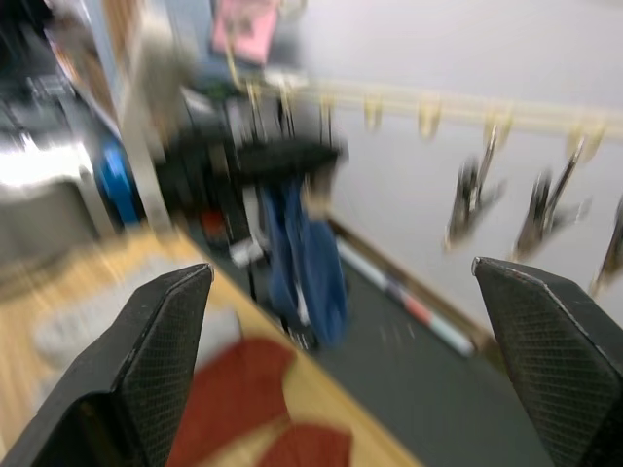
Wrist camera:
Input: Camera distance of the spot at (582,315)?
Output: about 0.069 metres
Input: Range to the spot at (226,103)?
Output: about 1.057 metres
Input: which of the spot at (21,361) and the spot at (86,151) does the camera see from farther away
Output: the spot at (21,361)
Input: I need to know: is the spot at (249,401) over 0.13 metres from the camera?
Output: yes
